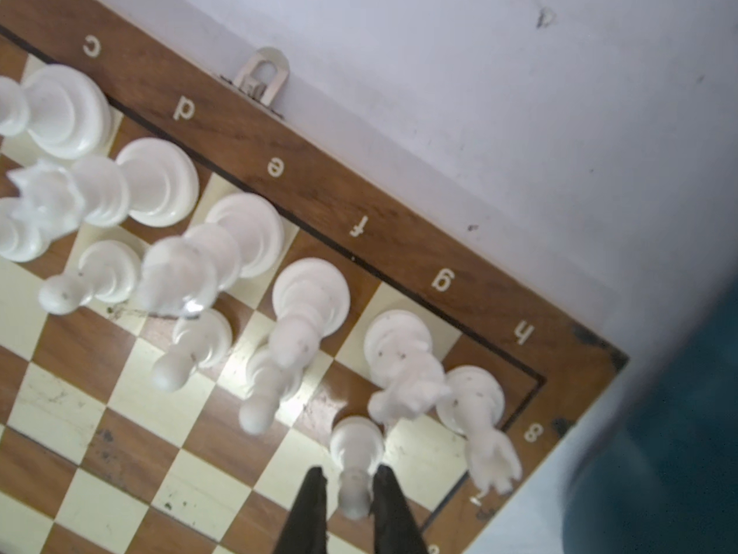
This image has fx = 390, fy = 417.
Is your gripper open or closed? Open, with fingers apart
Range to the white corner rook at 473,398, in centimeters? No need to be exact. 10
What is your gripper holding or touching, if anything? It doesn't clearly hold anything, though the head of a white pawn appears between its fingers.
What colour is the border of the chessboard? Brown
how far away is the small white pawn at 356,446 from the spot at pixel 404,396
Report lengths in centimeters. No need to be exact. 3
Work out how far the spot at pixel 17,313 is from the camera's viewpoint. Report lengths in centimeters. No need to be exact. 11
